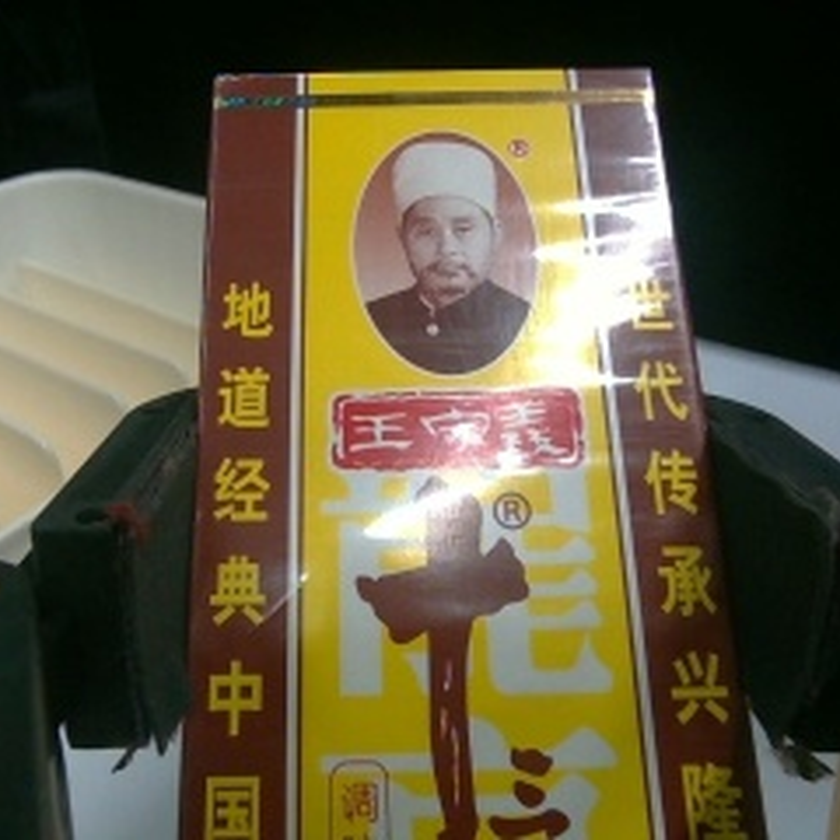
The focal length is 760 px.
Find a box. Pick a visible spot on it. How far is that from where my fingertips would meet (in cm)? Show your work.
Where the fingertips would meet: at (443, 464), depth ≈ 11.2 cm
Box: at (463, 673), depth ≈ 6.8 cm
Forward = object depth - fingertip depth = 6.8 - 11.2 = -4.4 cm
Right of the fingertips ≈ -0.2 cm
Down from the fingertips ≈ 1.6 cm
Straight-line distance = √(forward² + right² + down²) = √((-4.4)² + (-0.2)² + 1.6²) = 4.7 cm
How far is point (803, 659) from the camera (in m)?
0.063
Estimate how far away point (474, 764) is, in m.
0.066
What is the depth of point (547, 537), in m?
0.073
